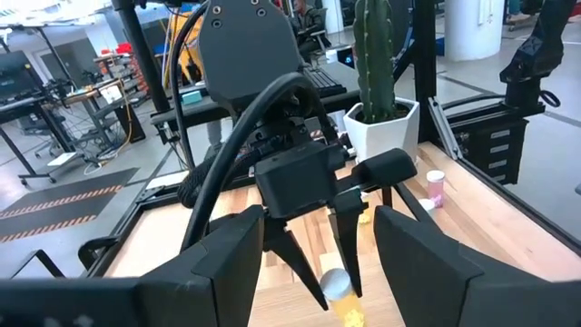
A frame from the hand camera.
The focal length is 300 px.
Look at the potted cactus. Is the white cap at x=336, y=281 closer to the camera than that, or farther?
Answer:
Closer
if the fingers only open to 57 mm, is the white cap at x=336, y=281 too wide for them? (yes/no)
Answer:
No
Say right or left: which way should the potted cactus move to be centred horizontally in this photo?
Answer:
Left
